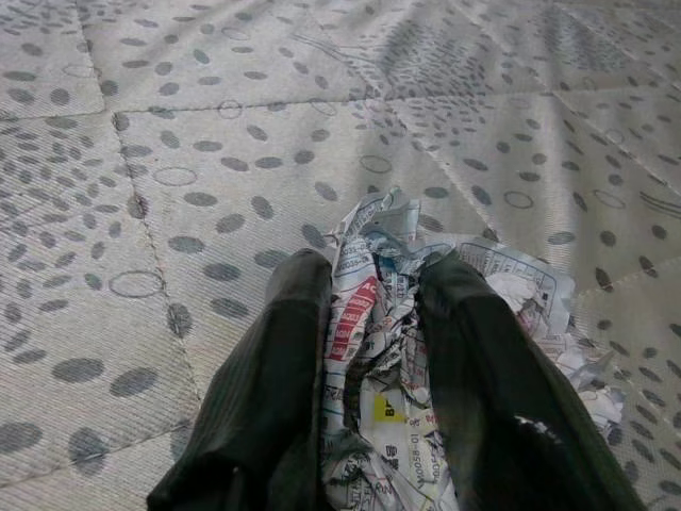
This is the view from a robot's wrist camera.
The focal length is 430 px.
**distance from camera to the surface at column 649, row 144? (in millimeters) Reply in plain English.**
The camera is separated from the surface at column 649, row 144 by 192 mm.

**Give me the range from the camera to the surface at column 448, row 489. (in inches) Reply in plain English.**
Looking through the camera, the surface at column 448, row 489 is about 3.1 in away.

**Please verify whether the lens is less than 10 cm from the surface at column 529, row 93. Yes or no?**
no

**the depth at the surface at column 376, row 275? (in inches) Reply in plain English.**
In camera coordinates, the surface at column 376, row 275 has a depth of 4.1 in.

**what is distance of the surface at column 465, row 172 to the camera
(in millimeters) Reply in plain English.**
From where the picture was taken, the surface at column 465, row 172 is about 150 mm away.

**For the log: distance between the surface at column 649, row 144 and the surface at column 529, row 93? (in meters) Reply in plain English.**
The segment joining the surface at column 649, row 144 and the surface at column 529, row 93 has a length of 0.057 m.

